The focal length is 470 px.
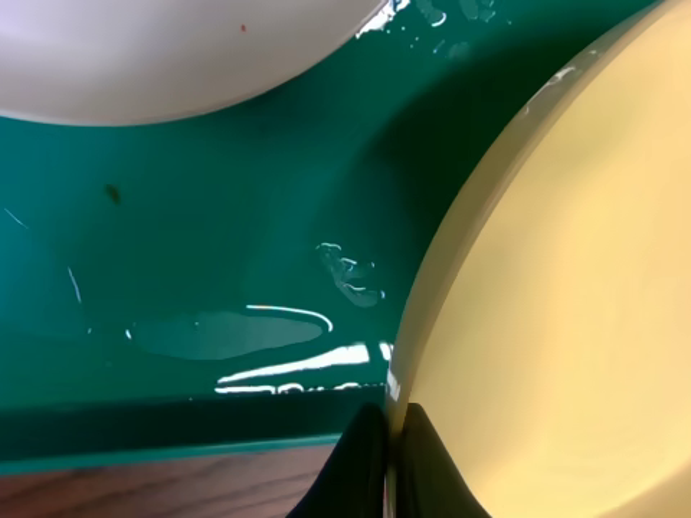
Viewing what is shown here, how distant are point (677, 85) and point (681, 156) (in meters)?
0.019

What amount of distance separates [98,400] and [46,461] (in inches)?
0.85

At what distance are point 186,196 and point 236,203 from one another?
15 mm

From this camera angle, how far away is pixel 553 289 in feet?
0.362

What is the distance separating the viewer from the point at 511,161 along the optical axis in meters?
0.086

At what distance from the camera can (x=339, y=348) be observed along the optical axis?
0.168 m

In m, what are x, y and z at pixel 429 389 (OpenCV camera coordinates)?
(0.019, 0.030, 0.105)

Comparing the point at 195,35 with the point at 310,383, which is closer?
the point at 195,35

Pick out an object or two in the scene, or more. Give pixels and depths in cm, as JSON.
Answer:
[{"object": "turquoise tray floor", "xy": [229, 331], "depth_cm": 16.2}]

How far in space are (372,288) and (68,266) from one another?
9.4 cm

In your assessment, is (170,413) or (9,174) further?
(170,413)

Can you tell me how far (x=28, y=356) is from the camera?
0.525ft

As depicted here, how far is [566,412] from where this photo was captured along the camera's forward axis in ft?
0.422

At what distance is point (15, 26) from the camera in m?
0.122

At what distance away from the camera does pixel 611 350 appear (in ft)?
0.413

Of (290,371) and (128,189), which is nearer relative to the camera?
(128,189)

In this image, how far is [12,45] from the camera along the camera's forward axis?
0.123 metres

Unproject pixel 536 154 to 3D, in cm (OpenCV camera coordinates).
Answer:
(4.0, -2.2, 9.5)
